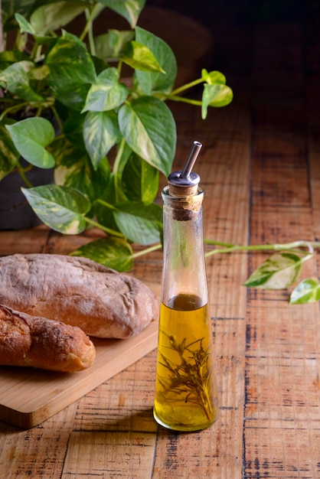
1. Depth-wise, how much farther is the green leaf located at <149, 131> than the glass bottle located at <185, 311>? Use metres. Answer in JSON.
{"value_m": 0.27}
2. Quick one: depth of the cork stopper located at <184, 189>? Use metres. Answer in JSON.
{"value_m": 1.02}
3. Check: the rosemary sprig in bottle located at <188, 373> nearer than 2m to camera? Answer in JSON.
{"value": true}
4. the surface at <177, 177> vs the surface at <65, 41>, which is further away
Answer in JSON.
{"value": "surface at <65, 41>"}
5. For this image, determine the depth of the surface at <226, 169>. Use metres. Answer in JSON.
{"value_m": 1.68}
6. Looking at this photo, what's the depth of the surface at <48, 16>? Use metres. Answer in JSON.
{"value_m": 1.45}
